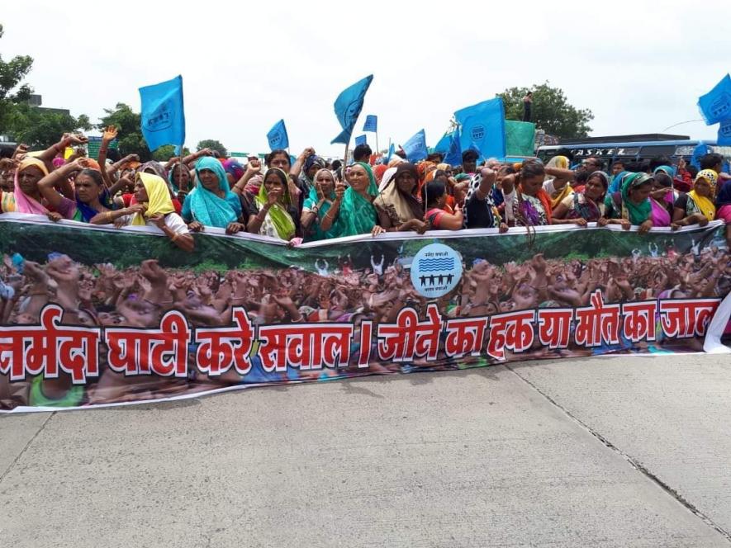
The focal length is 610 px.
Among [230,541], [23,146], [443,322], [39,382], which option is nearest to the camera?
[230,541]

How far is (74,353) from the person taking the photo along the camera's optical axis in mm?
4117

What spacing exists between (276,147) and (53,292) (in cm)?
469

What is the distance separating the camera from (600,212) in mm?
5855

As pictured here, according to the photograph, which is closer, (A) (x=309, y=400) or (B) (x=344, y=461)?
(B) (x=344, y=461)

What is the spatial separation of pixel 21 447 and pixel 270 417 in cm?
144

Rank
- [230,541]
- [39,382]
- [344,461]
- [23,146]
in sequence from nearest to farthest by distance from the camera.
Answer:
[230,541], [344,461], [39,382], [23,146]

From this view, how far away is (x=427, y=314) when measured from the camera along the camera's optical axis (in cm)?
491

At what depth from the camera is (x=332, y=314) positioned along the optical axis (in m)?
4.65

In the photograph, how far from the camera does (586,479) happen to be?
130 inches

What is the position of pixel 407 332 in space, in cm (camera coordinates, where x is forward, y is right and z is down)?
(486, 34, 46)

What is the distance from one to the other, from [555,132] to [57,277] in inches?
2001

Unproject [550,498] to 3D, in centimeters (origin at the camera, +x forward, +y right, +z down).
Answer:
(308, 93, 114)

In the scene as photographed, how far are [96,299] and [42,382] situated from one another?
25.3 inches

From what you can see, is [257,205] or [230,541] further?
[257,205]

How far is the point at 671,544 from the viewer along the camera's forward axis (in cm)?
275

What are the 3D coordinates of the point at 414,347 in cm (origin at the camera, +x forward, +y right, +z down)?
(489, 39, 59)

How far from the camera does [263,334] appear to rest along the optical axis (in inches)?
177

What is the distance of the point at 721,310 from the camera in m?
5.83

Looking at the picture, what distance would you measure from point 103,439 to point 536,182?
3.87 meters

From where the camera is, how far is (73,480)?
125 inches

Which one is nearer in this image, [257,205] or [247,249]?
[247,249]

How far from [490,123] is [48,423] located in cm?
496
